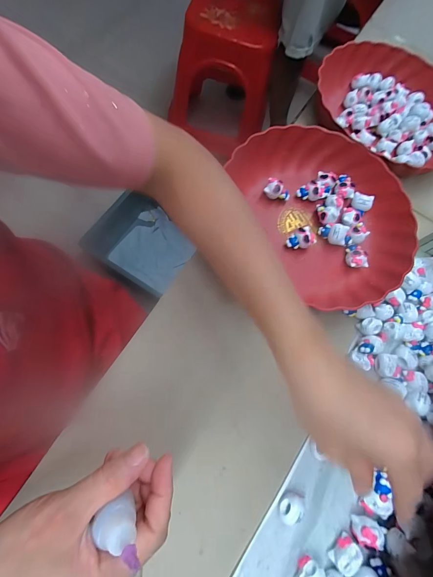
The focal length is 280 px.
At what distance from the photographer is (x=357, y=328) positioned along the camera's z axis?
13.72 inches

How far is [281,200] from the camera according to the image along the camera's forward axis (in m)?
0.384

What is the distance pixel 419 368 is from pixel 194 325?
0.842ft

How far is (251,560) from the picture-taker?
260 millimetres

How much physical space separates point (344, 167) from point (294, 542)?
0.441 meters

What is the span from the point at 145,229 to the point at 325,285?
91.7cm

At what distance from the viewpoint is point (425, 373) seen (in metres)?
0.307

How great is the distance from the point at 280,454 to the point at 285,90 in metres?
1.328

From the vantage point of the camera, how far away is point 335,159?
397mm

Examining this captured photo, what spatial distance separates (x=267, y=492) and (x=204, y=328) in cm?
17.3

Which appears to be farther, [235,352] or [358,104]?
[358,104]

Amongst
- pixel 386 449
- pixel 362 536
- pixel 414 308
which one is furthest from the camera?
pixel 414 308

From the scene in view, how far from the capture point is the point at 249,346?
1.040ft

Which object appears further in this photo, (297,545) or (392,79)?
(392,79)

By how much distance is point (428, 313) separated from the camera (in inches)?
13.07

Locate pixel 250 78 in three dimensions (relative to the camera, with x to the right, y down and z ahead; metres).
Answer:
(0.133, -0.808, 1.091)

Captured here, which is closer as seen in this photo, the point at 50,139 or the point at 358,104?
the point at 50,139

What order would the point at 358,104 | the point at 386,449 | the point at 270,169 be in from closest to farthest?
the point at 386,449 → the point at 270,169 → the point at 358,104

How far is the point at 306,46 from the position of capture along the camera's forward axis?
81.2cm

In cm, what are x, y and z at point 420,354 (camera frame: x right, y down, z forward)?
(23.3, 7.6, 32.4)

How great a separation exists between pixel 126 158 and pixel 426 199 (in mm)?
553

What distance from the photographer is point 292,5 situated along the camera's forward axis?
0.768 meters

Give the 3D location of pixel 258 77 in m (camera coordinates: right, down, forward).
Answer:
(0.159, -0.802, 1.079)
